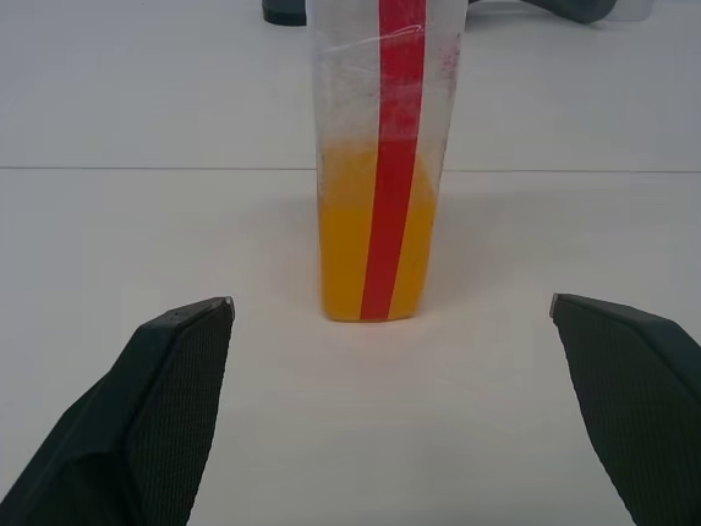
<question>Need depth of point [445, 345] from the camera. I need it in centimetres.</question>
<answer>18.6 cm.</answer>
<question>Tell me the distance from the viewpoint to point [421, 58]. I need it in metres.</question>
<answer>Approximately 0.136 m.</answer>
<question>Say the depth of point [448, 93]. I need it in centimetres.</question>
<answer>About 14.2 cm from the camera.</answer>
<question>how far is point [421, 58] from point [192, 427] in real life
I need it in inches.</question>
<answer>roughly 4.4 in</answer>
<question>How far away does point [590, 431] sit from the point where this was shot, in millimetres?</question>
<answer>About 87 mm from the camera.</answer>
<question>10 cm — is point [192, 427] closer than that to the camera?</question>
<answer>Yes</answer>
